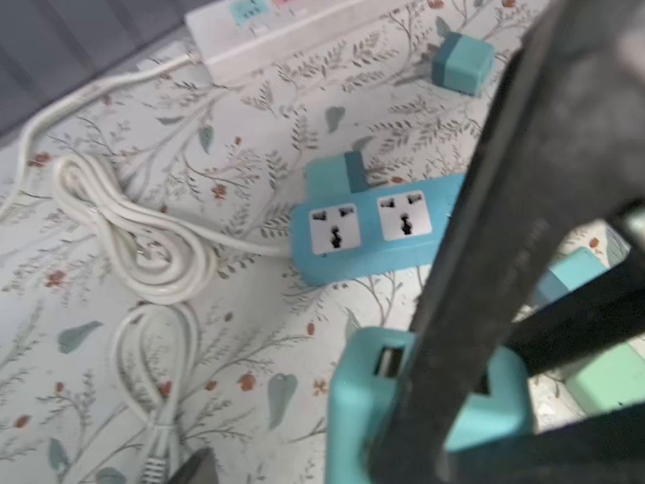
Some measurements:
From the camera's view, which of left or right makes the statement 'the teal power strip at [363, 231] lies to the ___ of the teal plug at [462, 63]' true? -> Left
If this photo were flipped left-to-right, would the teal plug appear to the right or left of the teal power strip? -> Left
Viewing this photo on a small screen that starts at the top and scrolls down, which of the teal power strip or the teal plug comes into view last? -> The teal power strip
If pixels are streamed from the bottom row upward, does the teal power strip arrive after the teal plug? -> No
